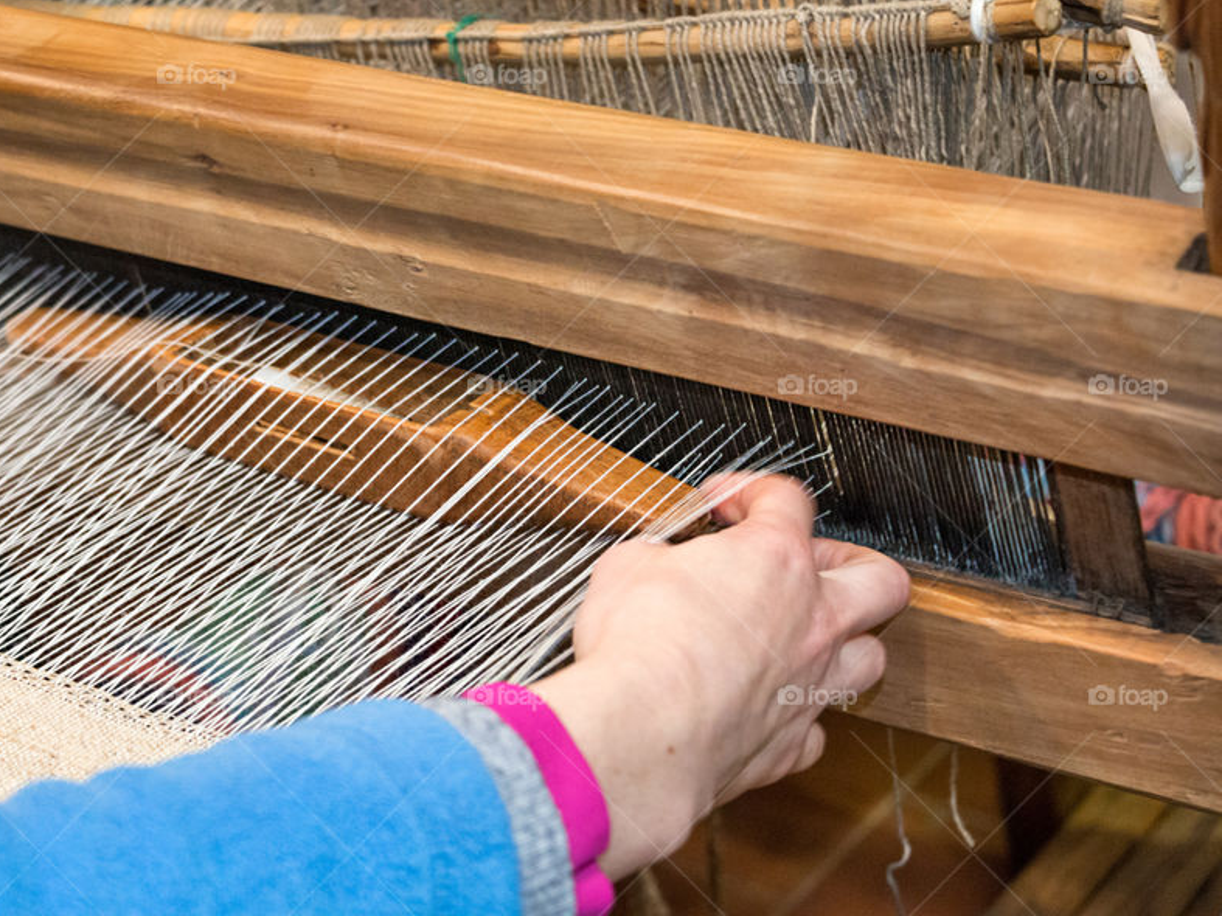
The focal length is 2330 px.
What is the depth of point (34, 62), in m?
1.396
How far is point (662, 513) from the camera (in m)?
1.257
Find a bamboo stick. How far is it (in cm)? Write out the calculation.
Pixel: (551, 39)
Edges: (31, 8), (1048, 31)
Span in pixels = √((1048 - 31)² + (31 - 8)²) = 1017 px
True span ≈ 63.4 cm
Depth = focal length × true span / span in pixels = 2330 × 63.4 / 1017 = 145.3 cm
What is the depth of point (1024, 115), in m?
1.310
